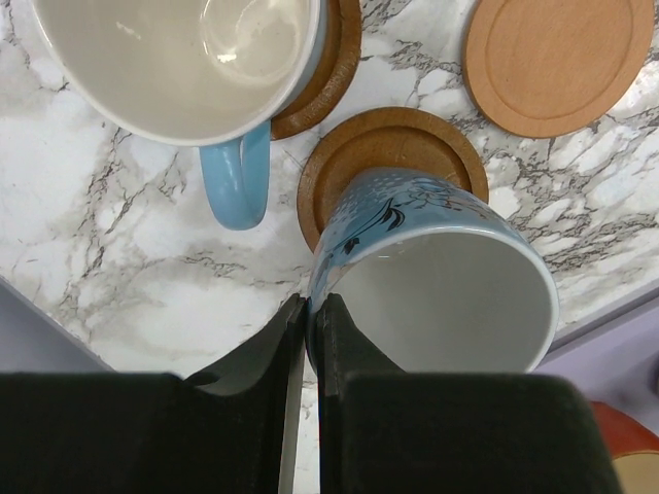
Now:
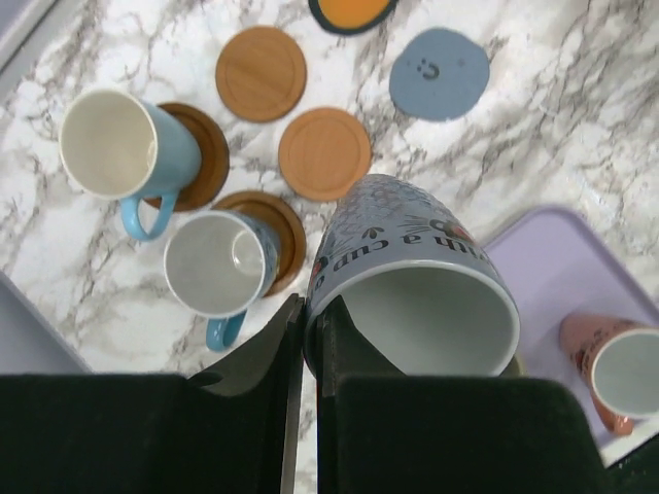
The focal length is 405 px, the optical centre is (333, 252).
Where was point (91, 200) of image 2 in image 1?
[84, 106]
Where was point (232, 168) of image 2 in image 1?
[364, 59]
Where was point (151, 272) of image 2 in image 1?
[204, 237]
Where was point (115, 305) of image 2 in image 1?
[144, 284]
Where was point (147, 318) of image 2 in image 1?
[199, 306]
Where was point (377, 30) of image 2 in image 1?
out of view
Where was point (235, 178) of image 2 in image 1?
[368, 79]
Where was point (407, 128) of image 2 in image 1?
out of view
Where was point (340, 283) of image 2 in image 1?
moved
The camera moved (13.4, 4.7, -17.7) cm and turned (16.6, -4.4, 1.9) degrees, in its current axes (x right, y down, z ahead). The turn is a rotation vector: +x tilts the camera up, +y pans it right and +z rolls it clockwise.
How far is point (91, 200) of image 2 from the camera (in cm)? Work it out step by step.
Match in image 1: (84, 106)
Lens distortion: small
With the camera's turn undone = (84, 106) rotated by (-16.6, 4.4, -1.9) degrees = (135, 239)
Shift in x = 135 - 91 = 44 px
Pixels from centre = 135 - 333 = -198 px
Depth = (focal length * move right - pixels from centre * move ahead) / shift = (405 * 13.4 - (-198) * (-17.7)) / 44 = (5427 - 3504.6) / 44 = 1922.4 / 44 = 43.7 cm
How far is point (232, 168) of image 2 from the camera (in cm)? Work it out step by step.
Match in image 1: (364, 59)
Lens distortion: small
With the camera's turn undone = (364, 59) rotated by (-16.6, 4.4, -1.9) degrees = (388, 187)
Shift in x = 388 - 232 = 156 px
Pixels from centre = 388 - 333 = 55 px
Depth = (focal length * move right - pixels from centre * move ahead) / shift = (405 * 13.4 - 55 * (-17.7)) / 156 = (5427 - (-973.5)) / 156 = 6400.5 / 156 = 41.0 cm
